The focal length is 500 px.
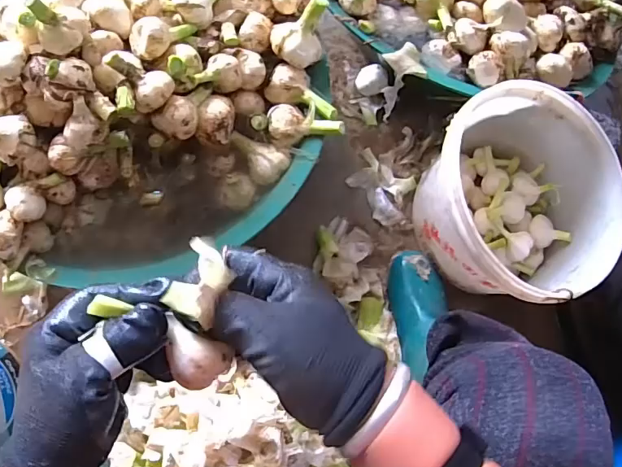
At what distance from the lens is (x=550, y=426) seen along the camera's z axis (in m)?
0.267

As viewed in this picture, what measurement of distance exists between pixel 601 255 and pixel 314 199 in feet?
1.454

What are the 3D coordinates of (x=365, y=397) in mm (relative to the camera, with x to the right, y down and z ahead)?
(30, 80, 243)

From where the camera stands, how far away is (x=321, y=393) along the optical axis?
24.2 cm

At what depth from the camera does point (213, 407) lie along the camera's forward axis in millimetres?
490

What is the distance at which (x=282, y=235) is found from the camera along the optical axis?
80.0cm

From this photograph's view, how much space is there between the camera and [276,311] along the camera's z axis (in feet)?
0.841

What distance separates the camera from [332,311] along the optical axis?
0.261m

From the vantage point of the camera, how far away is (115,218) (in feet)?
1.986

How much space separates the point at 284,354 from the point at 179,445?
30.1 centimetres

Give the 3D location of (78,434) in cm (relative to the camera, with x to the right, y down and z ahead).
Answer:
(-11.9, 10.4, 22.6)

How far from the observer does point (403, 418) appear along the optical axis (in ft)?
0.782

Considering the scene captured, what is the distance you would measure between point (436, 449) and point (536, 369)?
11.8 cm

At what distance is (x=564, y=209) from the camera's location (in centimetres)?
70.2

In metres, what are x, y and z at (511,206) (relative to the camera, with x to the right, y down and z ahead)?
(0.305, -0.050, 0.715)
